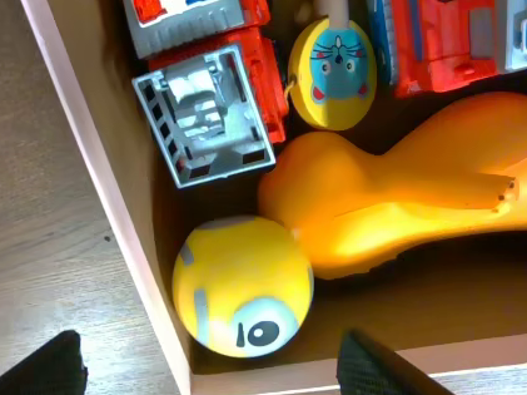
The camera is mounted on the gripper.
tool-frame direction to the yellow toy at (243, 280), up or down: down
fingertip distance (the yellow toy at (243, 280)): 6.7 cm
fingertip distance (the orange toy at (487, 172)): 12.7 cm
